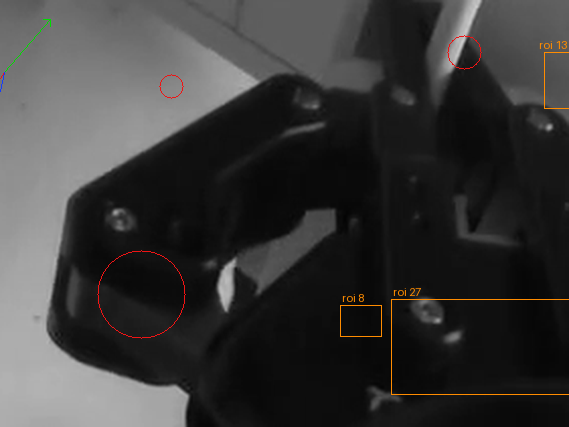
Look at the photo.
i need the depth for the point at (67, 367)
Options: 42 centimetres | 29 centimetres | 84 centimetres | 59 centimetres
84 centimetres
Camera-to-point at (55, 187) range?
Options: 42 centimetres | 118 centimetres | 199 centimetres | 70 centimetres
70 centimetres
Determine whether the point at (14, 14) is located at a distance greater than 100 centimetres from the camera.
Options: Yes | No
No
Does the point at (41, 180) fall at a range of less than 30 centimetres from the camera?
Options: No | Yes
No
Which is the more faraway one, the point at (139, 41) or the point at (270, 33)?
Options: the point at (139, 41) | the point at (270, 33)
the point at (139, 41)
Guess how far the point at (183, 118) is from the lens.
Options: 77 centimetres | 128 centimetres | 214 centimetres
77 centimetres
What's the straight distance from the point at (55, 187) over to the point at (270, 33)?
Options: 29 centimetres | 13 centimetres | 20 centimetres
20 centimetres
